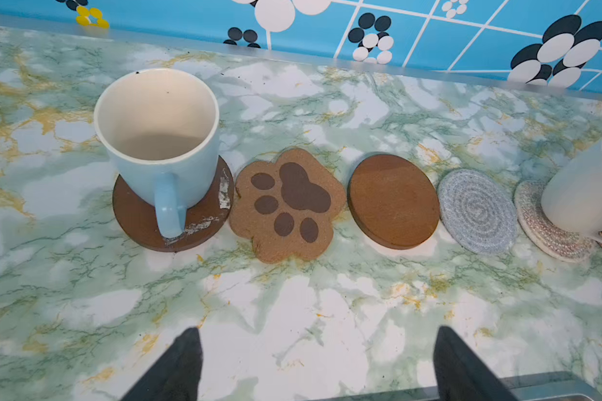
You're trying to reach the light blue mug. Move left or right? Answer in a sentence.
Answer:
Relative to my fingers, the light blue mug is on my left.
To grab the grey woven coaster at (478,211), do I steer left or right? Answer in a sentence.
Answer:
With the gripper as reference, the grey woven coaster at (478,211) sits to the right.
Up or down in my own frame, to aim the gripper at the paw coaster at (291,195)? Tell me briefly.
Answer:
Move the gripper down.
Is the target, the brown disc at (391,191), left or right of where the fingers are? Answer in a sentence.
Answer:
Compared with the jaws, the brown disc at (391,191) is off to the right.
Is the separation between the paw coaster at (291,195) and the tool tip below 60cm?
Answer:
Yes.
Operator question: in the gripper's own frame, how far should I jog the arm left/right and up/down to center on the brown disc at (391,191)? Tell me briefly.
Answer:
You'd move 9.4cm to the right and 11.5cm down.
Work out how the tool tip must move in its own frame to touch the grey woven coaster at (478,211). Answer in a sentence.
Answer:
It's 20.4cm to the right, 14.4cm down and 26.7cm forward in the gripper's frame.
